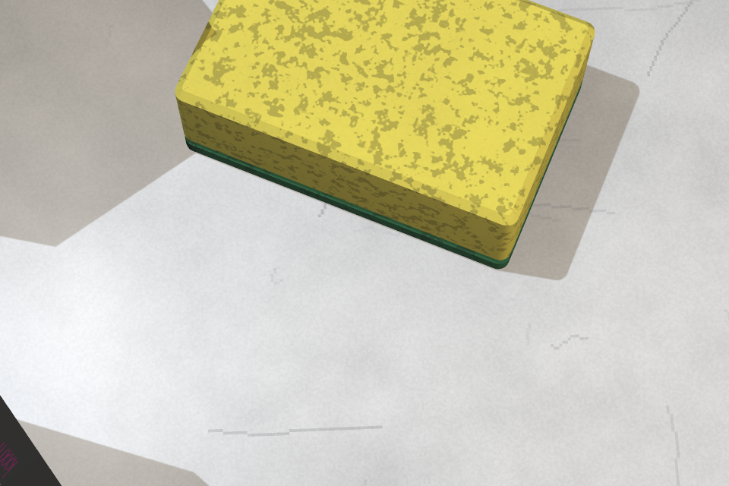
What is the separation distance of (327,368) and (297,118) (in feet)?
0.213

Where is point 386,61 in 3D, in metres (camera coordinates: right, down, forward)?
(0.006, -0.045, 0.472)

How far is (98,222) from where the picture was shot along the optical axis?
494mm

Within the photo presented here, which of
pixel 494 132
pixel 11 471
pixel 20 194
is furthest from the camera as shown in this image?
pixel 20 194

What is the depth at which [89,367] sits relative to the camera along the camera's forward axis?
1.577 ft

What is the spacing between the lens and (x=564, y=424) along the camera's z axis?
476 millimetres

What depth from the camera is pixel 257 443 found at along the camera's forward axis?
47.4 centimetres

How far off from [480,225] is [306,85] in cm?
5.6

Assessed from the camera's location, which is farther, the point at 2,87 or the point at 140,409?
the point at 2,87

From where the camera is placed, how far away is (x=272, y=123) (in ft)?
1.528

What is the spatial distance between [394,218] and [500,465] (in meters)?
0.069

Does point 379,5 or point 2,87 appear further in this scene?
point 2,87

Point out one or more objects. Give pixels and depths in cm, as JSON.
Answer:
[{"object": "sponge", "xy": [392, 107], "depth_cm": 46.7}]

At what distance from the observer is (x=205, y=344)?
1.584 ft

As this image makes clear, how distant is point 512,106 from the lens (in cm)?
46.7

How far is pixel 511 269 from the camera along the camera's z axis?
490mm

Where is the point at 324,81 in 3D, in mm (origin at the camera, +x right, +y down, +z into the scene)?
(-10, -40, 470)
